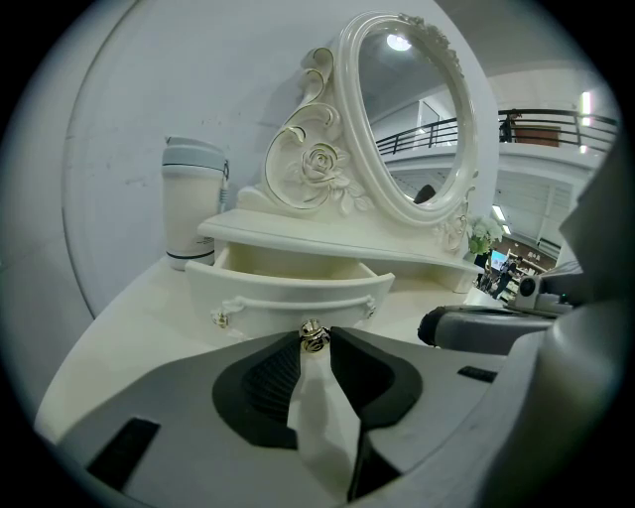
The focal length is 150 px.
Now find how far the surface at (x=215, y=247) is from the surface at (x=199, y=222). [centimetres]
=> Around 7.2 centimeters.
Of the surface at (x=199, y=222) and the surface at (x=215, y=247), which has the smaller depth?
=> The surface at (x=215, y=247), I think.
How long would a straight line from the surface at (x=385, y=314) to the surface at (x=181, y=269) be, in centimetres?
=> Just about 31.5 centimeters.
I want the one farther from the camera, the surface at (x=327, y=298) or the surface at (x=181, y=269).
=> The surface at (x=181, y=269) is farther.
Which object lies further away from the lens, the surface at (x=393, y=183) or the surface at (x=385, y=314)?
=> The surface at (x=393, y=183) sits farther back.
Estimate the distance that separates the surface at (x=208, y=312) and the surface at (x=327, y=298). [centimetres]
=> Straight line: 9.6 centimeters.
From where this photo was taken, how far away is the surface at (x=208, y=312), in centimetres?
=> Maybe 10.0 centimeters.
